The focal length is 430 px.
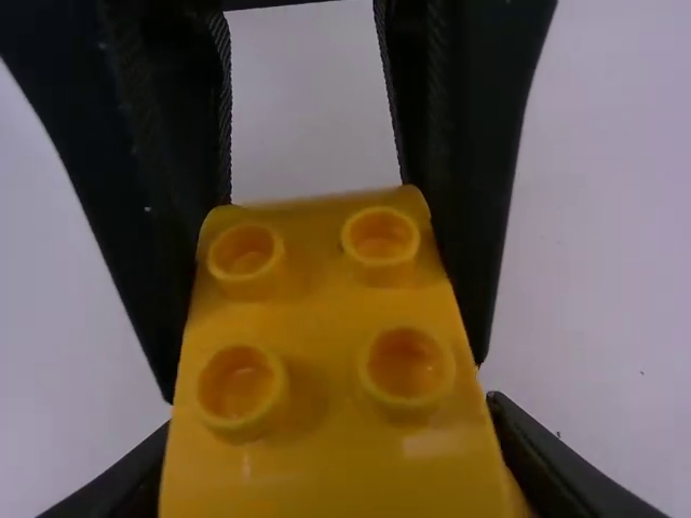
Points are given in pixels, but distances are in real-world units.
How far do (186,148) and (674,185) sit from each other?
0.167m

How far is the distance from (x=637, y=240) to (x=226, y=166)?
131mm

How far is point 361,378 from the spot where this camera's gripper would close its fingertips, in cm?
5.1

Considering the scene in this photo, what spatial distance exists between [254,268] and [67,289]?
0.099 meters

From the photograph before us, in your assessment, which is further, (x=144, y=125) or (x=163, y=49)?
(x=163, y=49)

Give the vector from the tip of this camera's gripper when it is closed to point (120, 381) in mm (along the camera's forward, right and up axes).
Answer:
(16, -60, 4)

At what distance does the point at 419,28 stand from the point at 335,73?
4.94 inches

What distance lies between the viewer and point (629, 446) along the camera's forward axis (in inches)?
3.95

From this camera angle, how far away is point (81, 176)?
0.152 ft

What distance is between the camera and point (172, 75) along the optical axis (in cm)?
7.9

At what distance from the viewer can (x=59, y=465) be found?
9.9 centimetres

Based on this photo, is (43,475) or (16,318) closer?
(43,475)

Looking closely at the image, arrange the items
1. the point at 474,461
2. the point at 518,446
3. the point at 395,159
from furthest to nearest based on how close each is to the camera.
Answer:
the point at 395,159, the point at 518,446, the point at 474,461

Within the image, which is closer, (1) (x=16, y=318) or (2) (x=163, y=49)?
(2) (x=163, y=49)

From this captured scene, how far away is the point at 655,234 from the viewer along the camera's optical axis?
0.455 ft

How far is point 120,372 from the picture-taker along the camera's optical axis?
112 mm

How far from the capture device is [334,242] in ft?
0.207

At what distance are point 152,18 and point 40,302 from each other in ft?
0.313

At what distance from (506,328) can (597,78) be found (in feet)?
0.484

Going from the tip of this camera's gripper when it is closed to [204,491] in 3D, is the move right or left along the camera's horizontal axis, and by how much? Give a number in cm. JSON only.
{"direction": "left", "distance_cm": 1.6}

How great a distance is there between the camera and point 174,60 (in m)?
0.080

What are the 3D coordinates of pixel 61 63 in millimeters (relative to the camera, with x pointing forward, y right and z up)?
(42, -29, 20)

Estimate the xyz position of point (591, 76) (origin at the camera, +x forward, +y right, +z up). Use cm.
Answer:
(19.6, 11.4, 8.8)

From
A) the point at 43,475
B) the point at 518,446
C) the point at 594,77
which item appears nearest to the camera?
the point at 518,446

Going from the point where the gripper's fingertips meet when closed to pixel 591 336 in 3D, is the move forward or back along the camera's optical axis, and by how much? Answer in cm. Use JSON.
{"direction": "forward", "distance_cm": 2.3}

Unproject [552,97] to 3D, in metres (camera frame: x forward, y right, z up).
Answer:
(0.186, 0.091, 0.074)

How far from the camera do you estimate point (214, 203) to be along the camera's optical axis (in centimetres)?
7.7
